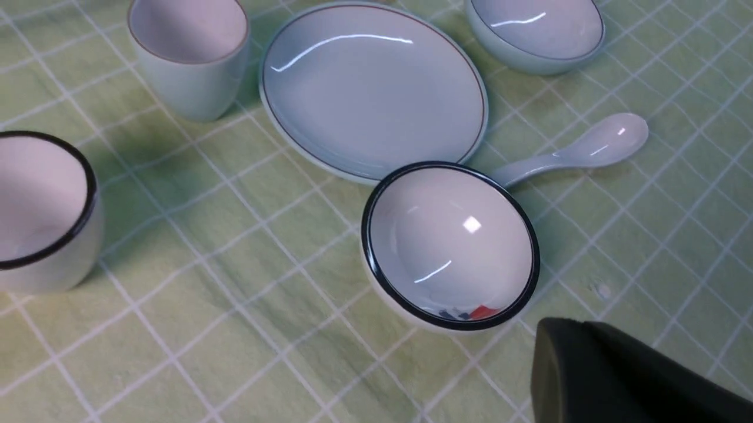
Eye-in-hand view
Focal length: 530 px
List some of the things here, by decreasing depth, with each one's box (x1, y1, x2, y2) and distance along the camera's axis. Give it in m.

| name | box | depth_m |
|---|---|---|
| white bowl with black rim | [465, 0, 606, 75] | 0.509 |
| white spoon | [489, 113, 649, 188] | 0.440 |
| white plate | [259, 2, 488, 185] | 0.426 |
| light blue cup | [128, 0, 250, 122] | 0.375 |
| white bowl with black rim | [361, 162, 540, 333] | 0.356 |
| white bowl with black rim | [0, 131, 104, 294] | 0.305 |

